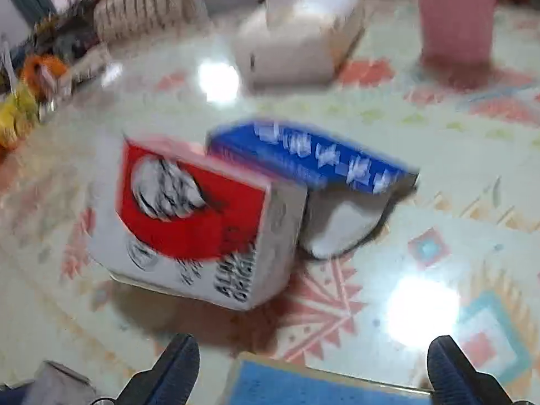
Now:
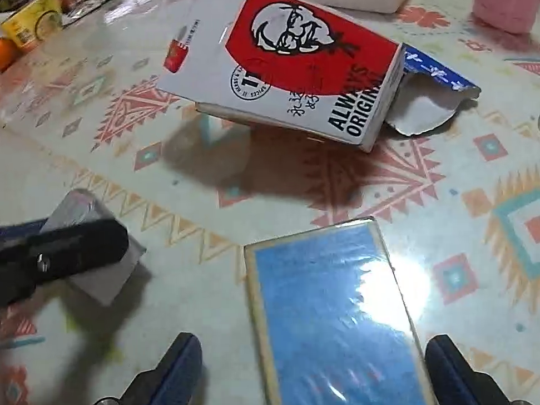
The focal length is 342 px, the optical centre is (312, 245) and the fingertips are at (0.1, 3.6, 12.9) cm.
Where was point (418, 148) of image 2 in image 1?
[340, 270]
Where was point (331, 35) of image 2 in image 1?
[201, 195]
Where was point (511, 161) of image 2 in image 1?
[453, 263]
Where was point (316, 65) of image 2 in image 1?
[193, 230]
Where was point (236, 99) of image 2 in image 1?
[137, 269]
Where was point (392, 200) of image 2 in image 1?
[307, 343]
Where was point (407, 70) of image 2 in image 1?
[315, 186]
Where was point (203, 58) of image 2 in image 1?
[105, 223]
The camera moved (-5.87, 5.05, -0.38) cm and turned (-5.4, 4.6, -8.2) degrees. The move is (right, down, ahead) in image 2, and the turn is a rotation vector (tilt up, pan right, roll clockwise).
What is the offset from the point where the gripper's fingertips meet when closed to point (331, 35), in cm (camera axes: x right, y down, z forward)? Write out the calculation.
Match in image 1: (201, 195)
Lens distortion: significant, but it mostly cancels in the depth
Corrected for the turn = (201, 195) rotated by (5.4, -4.6, 8.2) degrees = (178, 141)
Parallax in x = 178 - 331 = -153 px
Pixels from centre = 178 - 312 = -134 px
Depth = (focal length * move right - pixels from centre * move ahead) / parallax = (342 * (-5.87) - (-134) * (-0.38)) / (-153) = (-2007.54 - 50.92) / (-153) = -2058.46 / (-153) = 13.5 cm
Right of the camera ≈ 0.9 cm
Down from the camera ≈ -9.6 cm
Offset = (right, down, depth) - fingertips = (0.9, -9.6, 13.5) - (0.1, 3.6, 12.9) = (0.8, -13.2, 0.6) cm
Would the fingertips close on that exact spot? no
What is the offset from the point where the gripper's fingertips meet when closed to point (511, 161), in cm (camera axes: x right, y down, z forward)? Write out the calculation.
Match in image 1: (453, 263)
Lens distortion: too large to triangulate
Depth ≈ 16.7 cm
Right of the camera ≈ 11.4 cm
Down from the camera ≈ -4.8 cm
Offset = (right, down, depth) - fingertips = (11.4, -4.8, 16.7) - (0.1, 3.6, 12.9) = (11.3, -8.4, 3.8) cm
Would the fingertips close on that exact spot? no
